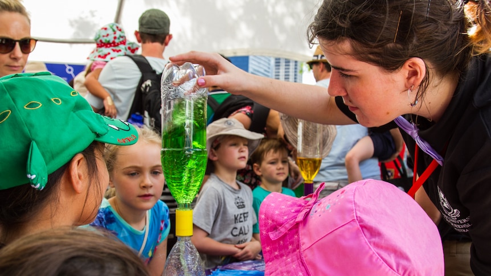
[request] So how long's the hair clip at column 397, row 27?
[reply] 0.06 meters
